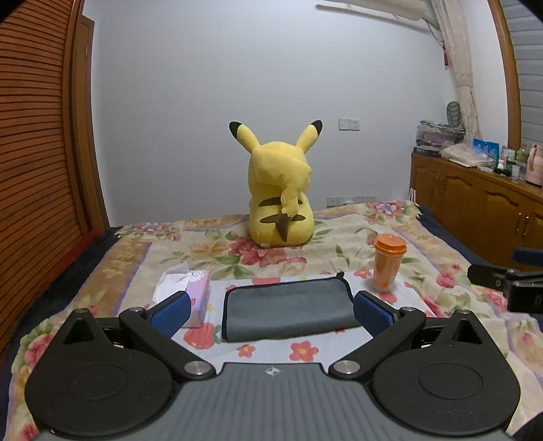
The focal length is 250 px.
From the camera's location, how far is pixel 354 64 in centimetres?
151.2

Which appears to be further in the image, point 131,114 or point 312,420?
point 131,114

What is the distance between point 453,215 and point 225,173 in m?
1.649

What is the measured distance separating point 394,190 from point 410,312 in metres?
2.124

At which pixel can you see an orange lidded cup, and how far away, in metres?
(389, 268), 0.558 metres

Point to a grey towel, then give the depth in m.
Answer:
(288, 310), 0.529 m

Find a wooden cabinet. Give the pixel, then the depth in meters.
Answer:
[475,204], 1.178 meters

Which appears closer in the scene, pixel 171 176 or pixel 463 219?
pixel 463 219

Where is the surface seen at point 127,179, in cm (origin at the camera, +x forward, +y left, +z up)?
(168.4, 113.8, 42.7)

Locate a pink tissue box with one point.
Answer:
(190,288)

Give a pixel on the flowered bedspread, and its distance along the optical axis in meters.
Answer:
(305, 254), 0.831 meters

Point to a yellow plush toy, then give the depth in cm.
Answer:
[280, 200], 84.1 cm

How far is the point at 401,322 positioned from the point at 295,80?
1.851 m

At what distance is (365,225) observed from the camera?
3.345 ft

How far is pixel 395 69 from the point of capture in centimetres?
152.4

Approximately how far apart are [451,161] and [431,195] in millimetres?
344

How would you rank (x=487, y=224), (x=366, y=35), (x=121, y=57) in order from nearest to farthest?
(x=487, y=224)
(x=121, y=57)
(x=366, y=35)

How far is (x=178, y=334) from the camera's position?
0.474 metres

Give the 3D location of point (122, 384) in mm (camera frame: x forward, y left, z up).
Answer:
(46, 38, -37)

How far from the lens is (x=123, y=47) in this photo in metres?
1.246

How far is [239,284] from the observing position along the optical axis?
0.649 m

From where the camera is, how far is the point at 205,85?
1494 mm

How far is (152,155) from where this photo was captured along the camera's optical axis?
1643 mm
